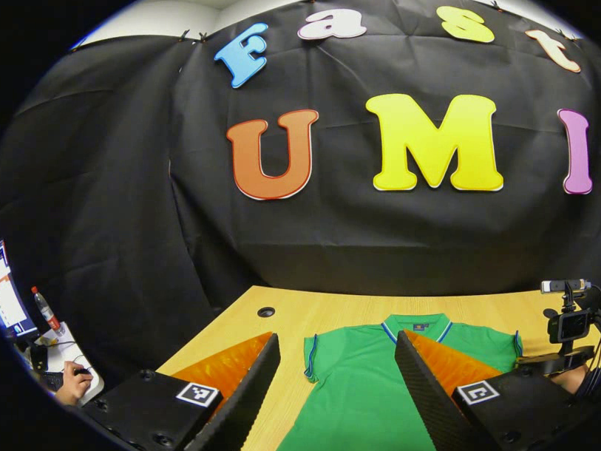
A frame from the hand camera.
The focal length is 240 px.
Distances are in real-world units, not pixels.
Operator: The point at (325, 100) is how far from the point at (213, 344)?
Robot: 0.781 meters
Operator: how far is it the point at (205, 312) to the point at (229, 201)
Robot: 0.499 meters
Operator: The point at (229, 201): how much farther than the point at (461, 84)?
Robot: 0.336 meters
Operator: How far does the point at (194, 92) lie from the point of view of this shot?
Robot: 0.695 meters
